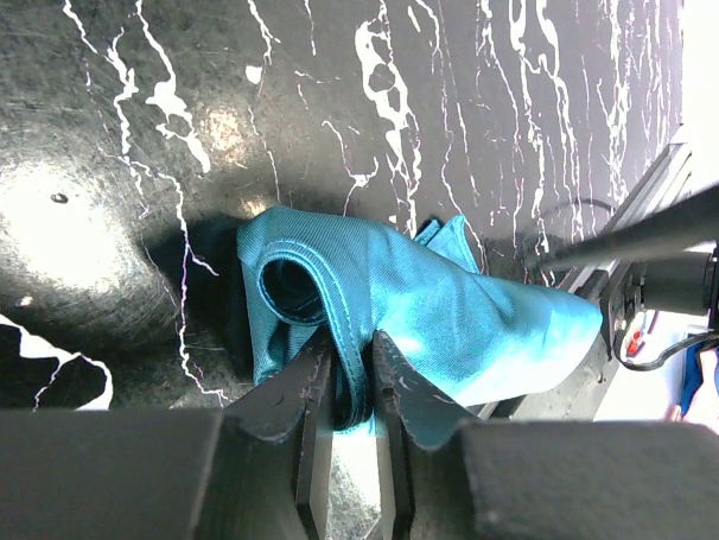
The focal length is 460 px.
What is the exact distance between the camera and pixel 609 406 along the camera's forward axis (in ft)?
1.511

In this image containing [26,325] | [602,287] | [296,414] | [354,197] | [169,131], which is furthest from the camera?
[602,287]

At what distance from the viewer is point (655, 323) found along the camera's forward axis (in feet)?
1.841

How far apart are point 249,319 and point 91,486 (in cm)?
12.2

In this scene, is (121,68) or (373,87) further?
(373,87)

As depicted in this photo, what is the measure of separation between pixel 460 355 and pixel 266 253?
0.276 ft

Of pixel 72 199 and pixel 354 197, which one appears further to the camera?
pixel 354 197

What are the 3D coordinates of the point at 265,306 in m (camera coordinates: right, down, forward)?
(-0.029, 0.011, 0.143)

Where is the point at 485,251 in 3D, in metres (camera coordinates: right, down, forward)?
(0.072, -0.011, 0.264)

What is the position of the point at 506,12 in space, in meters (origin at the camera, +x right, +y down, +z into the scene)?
(0.082, -0.143, 0.257)

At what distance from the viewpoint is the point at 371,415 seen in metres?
0.129

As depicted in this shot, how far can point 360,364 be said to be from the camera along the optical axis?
126 millimetres

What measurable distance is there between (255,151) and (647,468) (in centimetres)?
14.2

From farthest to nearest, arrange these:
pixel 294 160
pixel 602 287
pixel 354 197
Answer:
pixel 602 287, pixel 354 197, pixel 294 160

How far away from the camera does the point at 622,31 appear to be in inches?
15.82

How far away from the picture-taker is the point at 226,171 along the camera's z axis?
5.68 inches

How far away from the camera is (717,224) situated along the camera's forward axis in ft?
0.471

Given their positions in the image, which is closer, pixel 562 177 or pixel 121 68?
pixel 121 68

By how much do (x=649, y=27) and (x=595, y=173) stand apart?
20.1 cm

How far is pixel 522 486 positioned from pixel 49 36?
0.440 ft

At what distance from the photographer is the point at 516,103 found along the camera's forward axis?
275 mm

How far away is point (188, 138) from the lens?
135 mm

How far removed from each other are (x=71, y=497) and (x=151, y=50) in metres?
0.127
